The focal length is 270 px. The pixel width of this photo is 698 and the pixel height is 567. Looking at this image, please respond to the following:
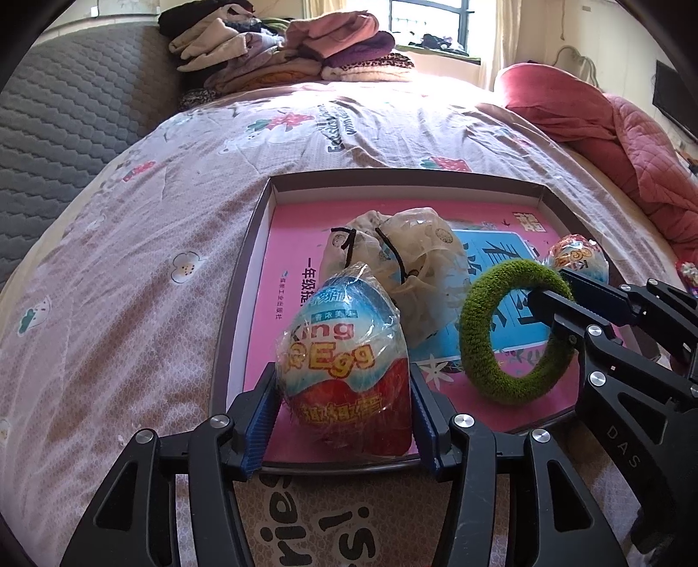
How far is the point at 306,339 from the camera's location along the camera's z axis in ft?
0.301

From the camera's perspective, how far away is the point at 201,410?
0.125m

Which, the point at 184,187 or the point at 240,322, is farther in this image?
the point at 184,187

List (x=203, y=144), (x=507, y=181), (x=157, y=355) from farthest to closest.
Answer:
1. (x=203, y=144)
2. (x=507, y=181)
3. (x=157, y=355)

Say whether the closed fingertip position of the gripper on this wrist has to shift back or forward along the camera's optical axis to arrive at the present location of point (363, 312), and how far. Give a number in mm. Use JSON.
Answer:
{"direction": "back", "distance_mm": 34}

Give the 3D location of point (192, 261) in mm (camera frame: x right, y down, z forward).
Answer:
(-122, -30, 189)

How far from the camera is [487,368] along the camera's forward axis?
11.1 cm

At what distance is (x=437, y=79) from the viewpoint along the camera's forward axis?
2.903 ft

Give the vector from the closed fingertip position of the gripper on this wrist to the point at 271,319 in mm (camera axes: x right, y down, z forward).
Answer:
(-44, -23, 29)

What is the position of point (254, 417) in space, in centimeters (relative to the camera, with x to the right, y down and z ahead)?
(-2.9, 3.8, 7.8)

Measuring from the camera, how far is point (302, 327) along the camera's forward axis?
95 millimetres

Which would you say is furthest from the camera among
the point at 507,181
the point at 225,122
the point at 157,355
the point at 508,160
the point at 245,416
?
the point at 225,122

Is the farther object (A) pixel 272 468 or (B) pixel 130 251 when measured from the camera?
(B) pixel 130 251

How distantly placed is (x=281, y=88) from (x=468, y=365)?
30.56 inches

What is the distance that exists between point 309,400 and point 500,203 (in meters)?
0.271

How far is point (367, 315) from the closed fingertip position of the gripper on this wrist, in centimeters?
4.6

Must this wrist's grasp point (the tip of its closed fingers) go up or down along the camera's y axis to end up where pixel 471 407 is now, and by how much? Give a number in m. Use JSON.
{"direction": "down", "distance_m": 0.022}

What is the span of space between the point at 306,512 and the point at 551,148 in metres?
0.657

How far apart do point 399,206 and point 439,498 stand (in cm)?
22.3

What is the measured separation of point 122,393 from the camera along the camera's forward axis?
12.2cm

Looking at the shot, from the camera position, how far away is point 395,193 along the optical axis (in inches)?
9.26

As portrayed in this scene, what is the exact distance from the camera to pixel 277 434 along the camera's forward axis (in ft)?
0.379

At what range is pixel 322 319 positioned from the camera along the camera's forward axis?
9.4 cm

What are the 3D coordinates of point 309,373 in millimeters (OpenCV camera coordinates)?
(-12, 25, 86)

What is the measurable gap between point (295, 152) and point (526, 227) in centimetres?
28.4

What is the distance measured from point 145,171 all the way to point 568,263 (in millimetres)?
543

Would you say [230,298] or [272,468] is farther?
[230,298]
